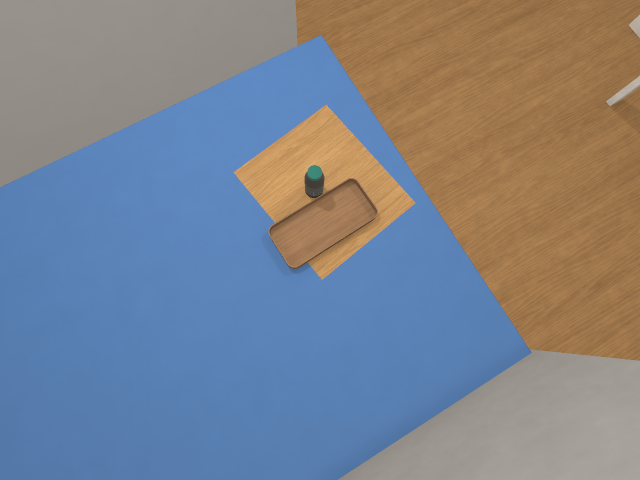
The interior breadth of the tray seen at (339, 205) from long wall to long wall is 4.1 inches.
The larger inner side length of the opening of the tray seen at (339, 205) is 9.1 inches.
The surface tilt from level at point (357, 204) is 0°.
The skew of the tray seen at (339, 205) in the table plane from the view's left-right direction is 33°.
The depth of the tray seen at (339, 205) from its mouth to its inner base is 0.8 inches.
